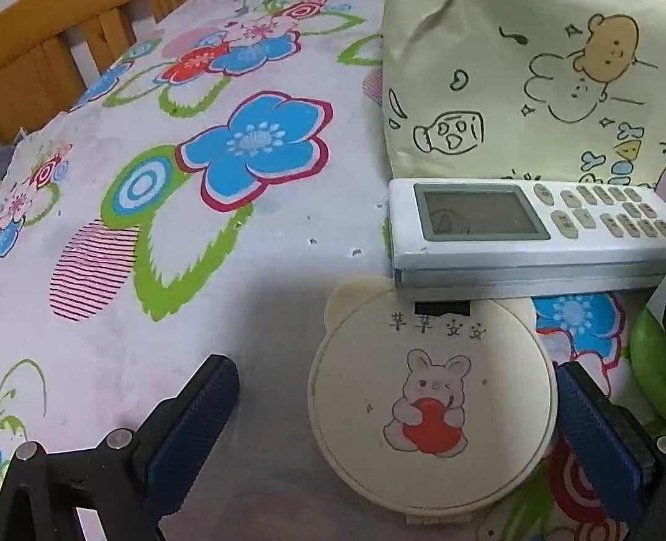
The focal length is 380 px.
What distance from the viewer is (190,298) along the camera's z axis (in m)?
0.14

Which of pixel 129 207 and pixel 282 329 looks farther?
pixel 129 207

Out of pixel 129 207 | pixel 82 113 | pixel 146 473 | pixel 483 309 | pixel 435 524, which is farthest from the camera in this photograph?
pixel 82 113

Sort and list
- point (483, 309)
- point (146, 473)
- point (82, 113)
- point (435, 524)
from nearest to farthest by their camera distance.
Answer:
point (146, 473) → point (435, 524) → point (483, 309) → point (82, 113)

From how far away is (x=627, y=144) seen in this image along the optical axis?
10.3 cm

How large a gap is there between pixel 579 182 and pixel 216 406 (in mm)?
148

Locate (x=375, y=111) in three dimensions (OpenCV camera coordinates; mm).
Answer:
(21, -84, 190)

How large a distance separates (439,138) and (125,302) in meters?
0.14

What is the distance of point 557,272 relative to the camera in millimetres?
102

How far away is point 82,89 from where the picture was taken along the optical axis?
592 mm

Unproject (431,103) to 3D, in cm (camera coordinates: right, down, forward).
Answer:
(2.9, -5.1, 10.5)

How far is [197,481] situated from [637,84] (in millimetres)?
188

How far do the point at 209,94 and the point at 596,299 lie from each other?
0.814ft

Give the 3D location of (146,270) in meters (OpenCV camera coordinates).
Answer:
(-0.080, 0.001, 0.150)

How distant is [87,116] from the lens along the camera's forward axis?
247 mm

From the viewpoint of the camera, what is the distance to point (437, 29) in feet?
0.27

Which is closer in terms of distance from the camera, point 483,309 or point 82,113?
point 483,309

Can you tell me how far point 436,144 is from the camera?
0.389 feet

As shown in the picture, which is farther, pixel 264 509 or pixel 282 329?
pixel 282 329

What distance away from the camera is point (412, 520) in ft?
0.28

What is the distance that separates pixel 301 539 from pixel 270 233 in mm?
111

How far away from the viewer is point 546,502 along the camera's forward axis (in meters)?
0.08

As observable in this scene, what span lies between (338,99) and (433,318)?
14.5cm
